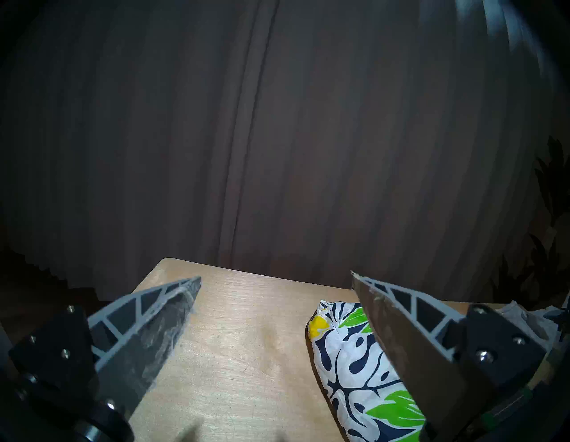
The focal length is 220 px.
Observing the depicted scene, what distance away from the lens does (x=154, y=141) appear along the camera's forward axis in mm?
886

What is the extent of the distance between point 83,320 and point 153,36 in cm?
116.3

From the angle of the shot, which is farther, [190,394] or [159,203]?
[159,203]

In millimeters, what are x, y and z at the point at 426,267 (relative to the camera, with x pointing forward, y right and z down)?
(1095, 788, 261)

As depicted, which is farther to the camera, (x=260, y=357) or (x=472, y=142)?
(x=472, y=142)

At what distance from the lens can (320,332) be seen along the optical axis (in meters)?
0.33

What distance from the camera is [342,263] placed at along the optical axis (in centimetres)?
109.7

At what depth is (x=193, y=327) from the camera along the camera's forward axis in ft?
1.09

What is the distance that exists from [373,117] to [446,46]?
51.0 cm

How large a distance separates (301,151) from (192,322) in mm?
785

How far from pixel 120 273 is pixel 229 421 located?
1.20 metres

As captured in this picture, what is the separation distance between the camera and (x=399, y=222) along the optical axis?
3.342ft

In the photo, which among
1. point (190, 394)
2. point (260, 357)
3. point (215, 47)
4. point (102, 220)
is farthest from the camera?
point (102, 220)

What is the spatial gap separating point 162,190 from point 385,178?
101.6 centimetres

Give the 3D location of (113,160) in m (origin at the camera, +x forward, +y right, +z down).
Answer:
(0.901, -0.765, -0.270)

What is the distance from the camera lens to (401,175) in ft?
3.11

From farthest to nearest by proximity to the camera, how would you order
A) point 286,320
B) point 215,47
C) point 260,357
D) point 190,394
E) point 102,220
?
point 102,220 → point 215,47 → point 286,320 → point 260,357 → point 190,394

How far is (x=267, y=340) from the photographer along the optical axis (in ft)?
1.12

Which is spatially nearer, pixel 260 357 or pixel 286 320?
pixel 260 357

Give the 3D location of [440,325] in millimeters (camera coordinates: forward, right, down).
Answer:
(62, 52, 34)

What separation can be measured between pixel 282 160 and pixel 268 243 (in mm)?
398

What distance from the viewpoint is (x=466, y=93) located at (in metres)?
0.81

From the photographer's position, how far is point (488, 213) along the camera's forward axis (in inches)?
39.28
